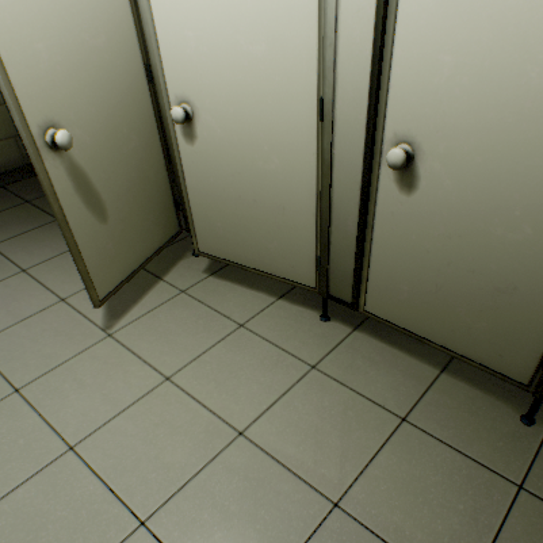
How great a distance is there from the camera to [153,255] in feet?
8.70

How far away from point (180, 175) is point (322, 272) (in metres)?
0.92

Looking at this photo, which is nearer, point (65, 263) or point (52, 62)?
point (52, 62)

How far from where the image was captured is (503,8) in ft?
4.11

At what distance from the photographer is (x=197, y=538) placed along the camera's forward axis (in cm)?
142

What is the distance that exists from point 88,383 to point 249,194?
1204 millimetres

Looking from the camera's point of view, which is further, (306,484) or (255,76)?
(255,76)

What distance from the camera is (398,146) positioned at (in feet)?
5.32

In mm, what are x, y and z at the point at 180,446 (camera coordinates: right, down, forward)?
(-378, 736, 1748)

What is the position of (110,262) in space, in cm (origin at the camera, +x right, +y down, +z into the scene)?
(-83, -3, 232)

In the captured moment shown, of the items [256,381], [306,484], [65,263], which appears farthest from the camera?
[65,263]

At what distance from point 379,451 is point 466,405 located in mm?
480

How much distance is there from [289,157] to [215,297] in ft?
3.22

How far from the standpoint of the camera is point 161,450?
1.74 m

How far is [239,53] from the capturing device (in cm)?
188

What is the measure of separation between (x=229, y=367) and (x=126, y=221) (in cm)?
96

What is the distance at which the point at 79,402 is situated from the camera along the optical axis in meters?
1.98

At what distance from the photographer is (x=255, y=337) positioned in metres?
2.28

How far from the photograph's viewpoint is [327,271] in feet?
7.07

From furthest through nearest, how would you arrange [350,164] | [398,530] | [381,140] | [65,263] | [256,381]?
[65,263]
[256,381]
[350,164]
[381,140]
[398,530]

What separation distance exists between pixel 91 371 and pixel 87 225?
71 cm

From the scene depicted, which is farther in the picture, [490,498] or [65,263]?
[65,263]

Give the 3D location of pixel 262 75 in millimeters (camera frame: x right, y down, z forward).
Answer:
(-30, -764, 1872)
